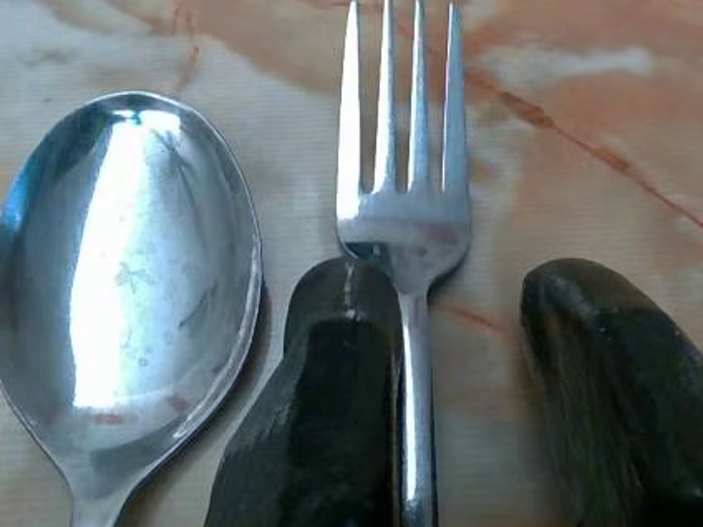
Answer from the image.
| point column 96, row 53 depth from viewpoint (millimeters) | 145 |
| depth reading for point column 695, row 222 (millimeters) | 126 |
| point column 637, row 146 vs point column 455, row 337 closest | point column 455, row 337 |
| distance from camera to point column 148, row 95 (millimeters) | 127 |
